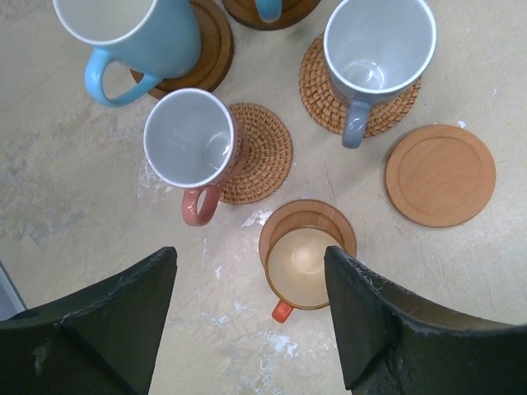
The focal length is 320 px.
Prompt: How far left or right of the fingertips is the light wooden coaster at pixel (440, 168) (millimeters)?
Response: right: 159 millimeters

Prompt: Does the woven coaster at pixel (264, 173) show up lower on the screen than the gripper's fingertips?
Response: no

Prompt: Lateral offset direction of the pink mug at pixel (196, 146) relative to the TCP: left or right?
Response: left

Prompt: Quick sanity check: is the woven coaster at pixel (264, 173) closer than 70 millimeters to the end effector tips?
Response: no

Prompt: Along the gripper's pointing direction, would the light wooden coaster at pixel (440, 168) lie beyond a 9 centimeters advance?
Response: yes

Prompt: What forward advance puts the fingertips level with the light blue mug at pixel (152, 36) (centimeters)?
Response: 15.8 centimeters

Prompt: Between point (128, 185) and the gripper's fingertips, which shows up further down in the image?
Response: the gripper's fingertips

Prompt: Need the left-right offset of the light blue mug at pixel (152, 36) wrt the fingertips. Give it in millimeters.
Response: left: 73 millimeters

